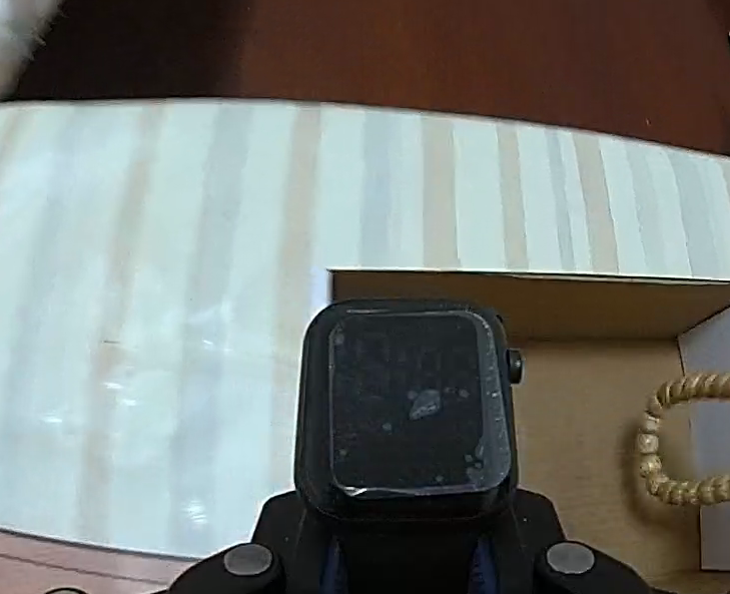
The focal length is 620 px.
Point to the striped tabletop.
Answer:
(159, 244)

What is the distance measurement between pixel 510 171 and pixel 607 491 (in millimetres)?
161

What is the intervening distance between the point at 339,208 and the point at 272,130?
0.181 ft

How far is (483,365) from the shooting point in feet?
0.30

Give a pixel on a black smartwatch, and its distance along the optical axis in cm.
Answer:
[406,409], 8.7 cm

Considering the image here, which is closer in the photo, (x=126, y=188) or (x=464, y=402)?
(x=464, y=402)

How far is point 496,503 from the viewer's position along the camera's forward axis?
8.0cm

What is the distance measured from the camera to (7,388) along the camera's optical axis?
0.781 ft

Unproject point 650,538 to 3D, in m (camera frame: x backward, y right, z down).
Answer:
(-0.238, 0.126, 0.109)

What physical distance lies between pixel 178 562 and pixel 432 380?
0.602 feet

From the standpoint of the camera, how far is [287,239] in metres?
0.28

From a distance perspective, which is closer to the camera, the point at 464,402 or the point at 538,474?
the point at 464,402

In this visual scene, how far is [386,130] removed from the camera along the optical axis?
0.30m

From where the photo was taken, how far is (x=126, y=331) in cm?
25.3

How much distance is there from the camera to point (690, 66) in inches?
37.61

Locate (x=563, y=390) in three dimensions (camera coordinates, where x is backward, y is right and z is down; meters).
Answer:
(-0.259, 0.087, 0.042)

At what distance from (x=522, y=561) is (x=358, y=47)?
2.972ft

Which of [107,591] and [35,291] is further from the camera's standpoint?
[35,291]

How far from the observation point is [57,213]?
0.27 m
